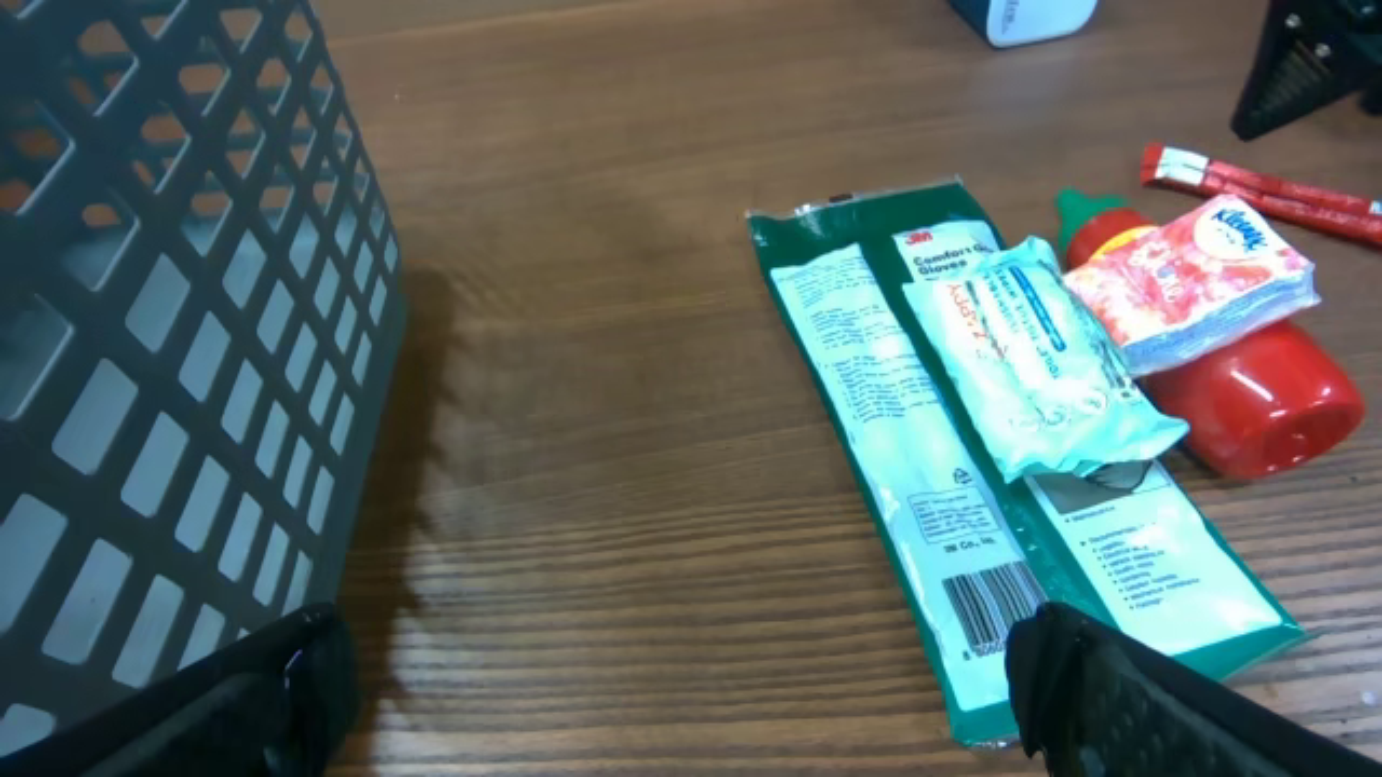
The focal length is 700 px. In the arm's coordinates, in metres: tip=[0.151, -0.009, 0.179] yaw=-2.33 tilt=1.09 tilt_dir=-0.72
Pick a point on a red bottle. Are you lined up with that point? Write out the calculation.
Red bottle: at (1264, 396)
Spot straight below the gripper: below the picture
Error right in the picture ~ 0.215 m
Error up in the picture ~ 0.131 m
Picture right, in the arm's axes = (cos(yaw), sin(yaw)) = (cos(-2.33), sin(-2.33)) = (-0.688, -0.725)
Picture up, in the arm's axes = (-sin(yaw), cos(yaw)) = (0.725, -0.688)
Move = error right * picture right + error up * picture up = 0.215 * (-0.688, -0.725) + 0.131 * (0.725, -0.688) = (-0.053, -0.246) m
New position = tip + move = (0.151, -0.009) + (-0.053, -0.246) = (0.098, -0.255) m
Distance to move = sqrt((-0.053)**2 + (-0.246)**2) = 0.252 m
Lined up (within 0.02 m)? 0.252 >= 0.02, so no
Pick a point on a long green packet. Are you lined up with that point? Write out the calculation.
Long green packet: at (1102, 540)
Spot straight below the gripper: below the picture
Error right in the picture ~ 0.154 m
Error up in the picture ~ 0.089 m
Picture right, in the arm's axes = (cos(yaw), sin(yaw)) = (cos(-2.33), sin(-2.33)) = (-0.688, -0.725)
Picture up, in the arm's axes = (-sin(yaw), cos(yaw)) = (0.725, -0.688)
Move = error right * picture right + error up * picture up = 0.154 * (-0.688, -0.725) + 0.089 * (0.725, -0.688) = (-0.041, -0.173) m
New position = tip + move = (0.151, -0.009) + (-0.041, -0.173) = (0.110, -0.182) m
Distance to move = sqrt((-0.041)**2 + (-0.173)**2) = 0.178 m
Lined up (within 0.02 m)? 0.178 >= 0.02, so no
